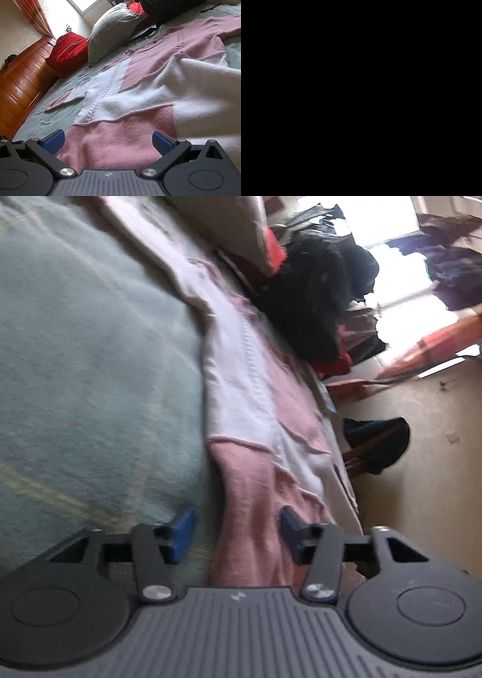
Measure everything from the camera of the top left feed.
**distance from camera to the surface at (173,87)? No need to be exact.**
9 inches

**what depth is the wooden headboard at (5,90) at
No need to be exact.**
41 inches

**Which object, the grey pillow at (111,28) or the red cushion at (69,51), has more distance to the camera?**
The red cushion

